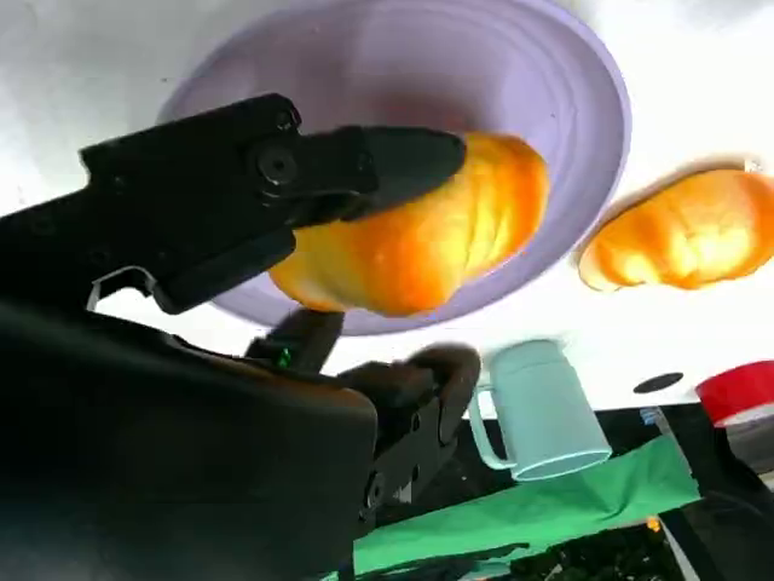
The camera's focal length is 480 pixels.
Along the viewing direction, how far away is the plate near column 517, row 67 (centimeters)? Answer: 17.4cm.
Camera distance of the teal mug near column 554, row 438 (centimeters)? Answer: 34.9cm.
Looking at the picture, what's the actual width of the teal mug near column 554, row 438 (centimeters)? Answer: 9.2cm.
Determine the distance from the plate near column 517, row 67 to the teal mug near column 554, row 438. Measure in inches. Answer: 10.6in.
